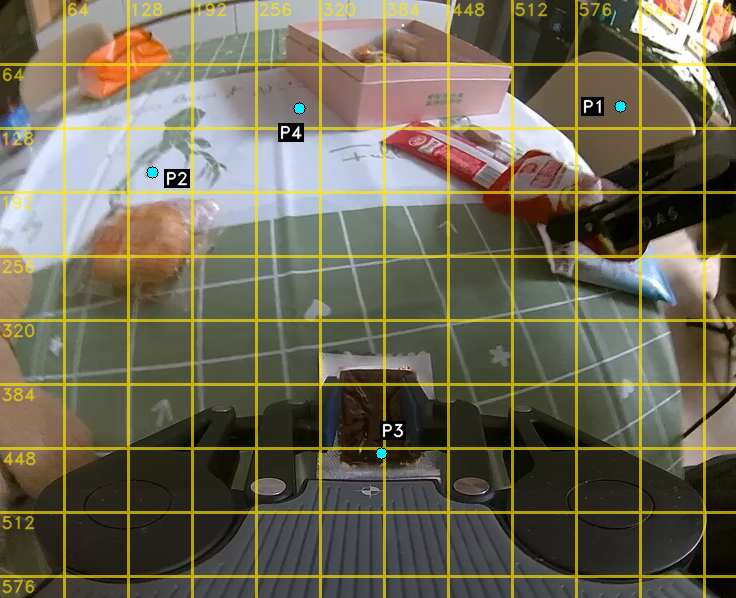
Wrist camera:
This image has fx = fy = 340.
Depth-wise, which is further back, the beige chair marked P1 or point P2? The beige chair marked P1.
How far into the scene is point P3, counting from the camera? 13.4 centimeters.
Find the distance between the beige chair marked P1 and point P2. 82.3 centimeters.
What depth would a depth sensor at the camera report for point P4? 30.9 centimeters.
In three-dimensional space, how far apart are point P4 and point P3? 32.5 centimeters.
